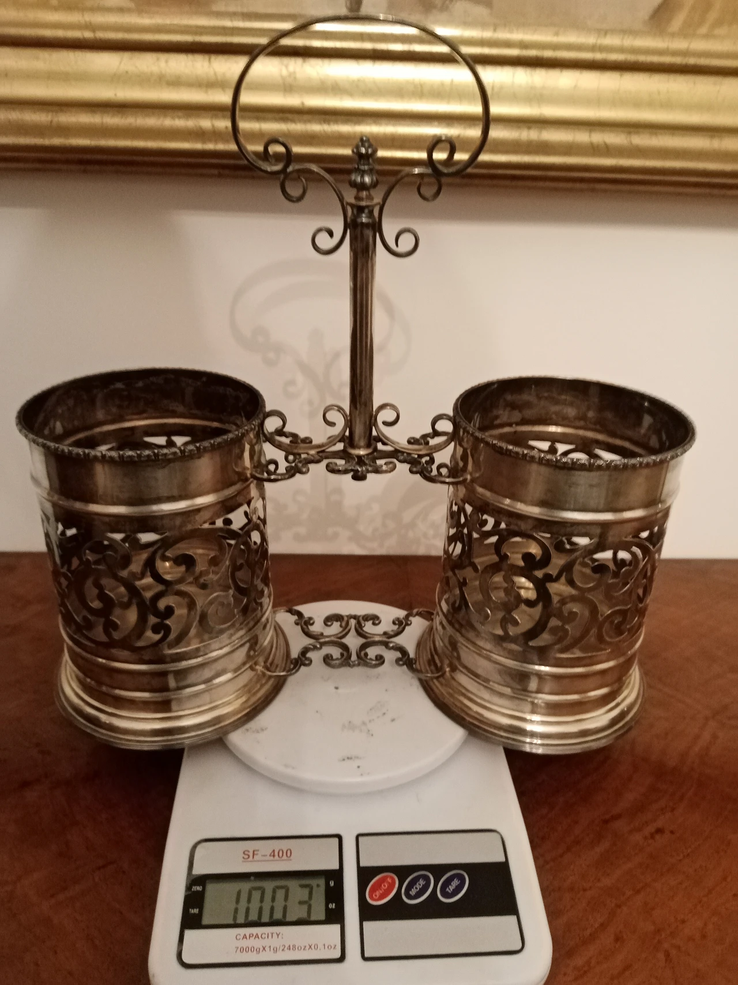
Please report the distance between the lens and the scrollwork ornament near (363, 649). Measure in mm.

That's 549 mm.

Estimate depth: the ornate silver stand near (360, 231). Measure in mm.

454 mm or so.

depth of the central silver column near (361, 296)
Measure in mm.

About 468 mm.

How far off is the pierced filigree panel near (161, 584) from whoever took this picture (mm)?

It's about 462 mm away.

Under 200 mm from the camera, pixel (230, 474)? Yes or no?

no

From this vantage point, how far off is the cylindrical silver basket near (155, 553) (mm)?

I'd say 456 mm.

